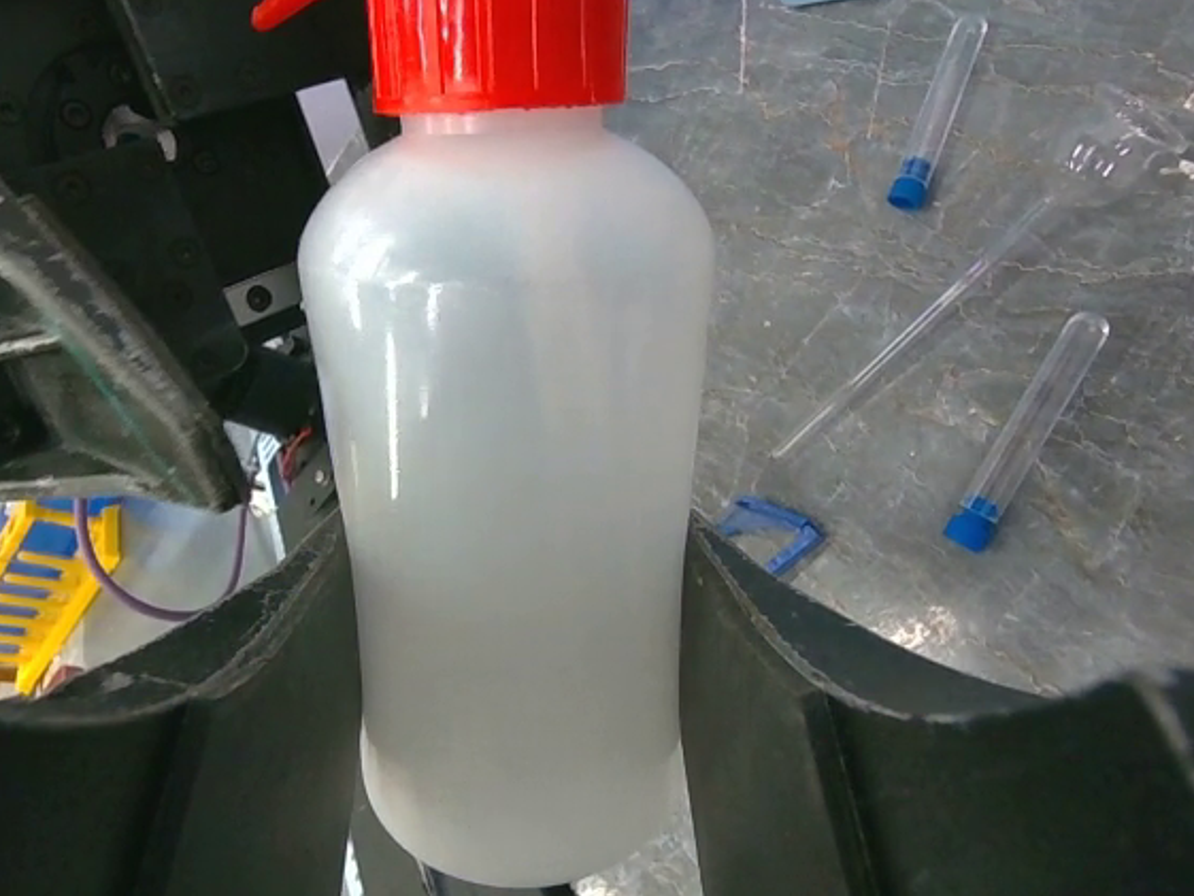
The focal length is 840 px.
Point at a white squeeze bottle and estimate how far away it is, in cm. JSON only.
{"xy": [507, 450], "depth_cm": 10.0}
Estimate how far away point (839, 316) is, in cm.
34.7
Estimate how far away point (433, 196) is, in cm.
9.6
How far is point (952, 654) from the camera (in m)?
0.28
